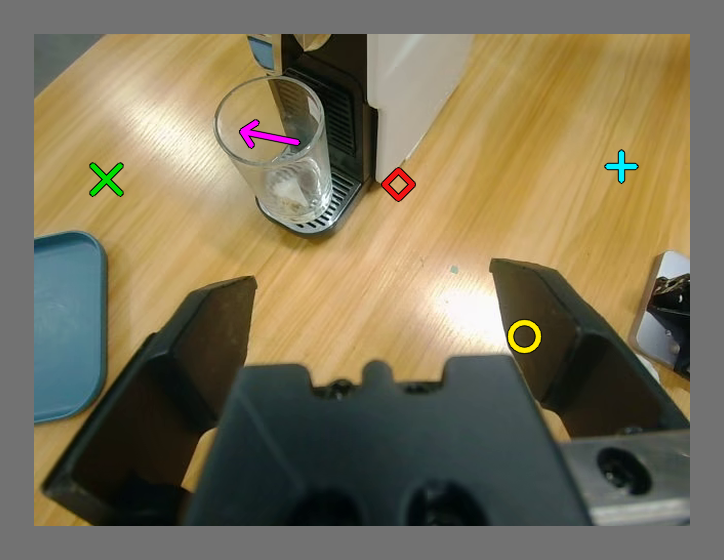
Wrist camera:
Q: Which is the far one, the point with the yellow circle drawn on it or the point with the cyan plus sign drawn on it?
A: the point with the cyan plus sign drawn on it
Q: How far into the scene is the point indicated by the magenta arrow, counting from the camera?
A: approximately 22.9 cm
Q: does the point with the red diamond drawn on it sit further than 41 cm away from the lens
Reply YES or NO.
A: NO
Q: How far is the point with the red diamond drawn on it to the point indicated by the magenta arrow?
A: approximately 15.3 cm
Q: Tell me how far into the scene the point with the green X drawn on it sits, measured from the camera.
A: approximately 30.9 cm
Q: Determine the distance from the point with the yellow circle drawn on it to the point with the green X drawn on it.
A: approximately 40.8 cm
